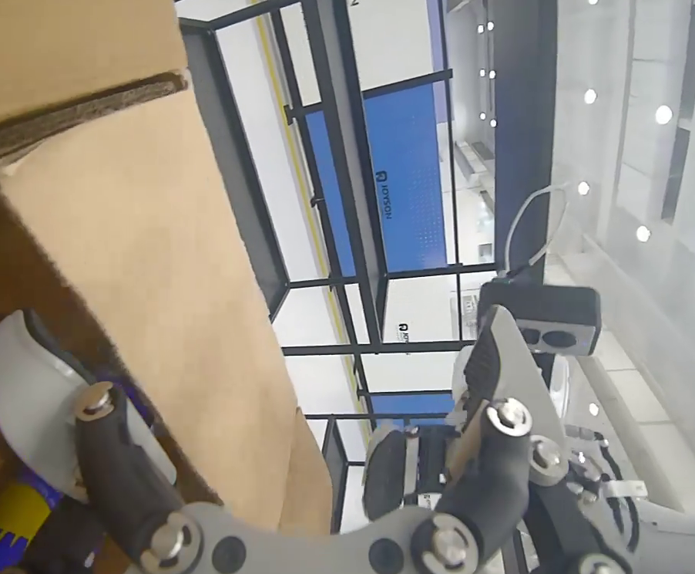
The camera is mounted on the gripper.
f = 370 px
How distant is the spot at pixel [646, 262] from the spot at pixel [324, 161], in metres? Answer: 3.92 m
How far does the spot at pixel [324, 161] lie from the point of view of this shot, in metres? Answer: 2.95 m
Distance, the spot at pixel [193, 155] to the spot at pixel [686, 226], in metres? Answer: 5.14 m
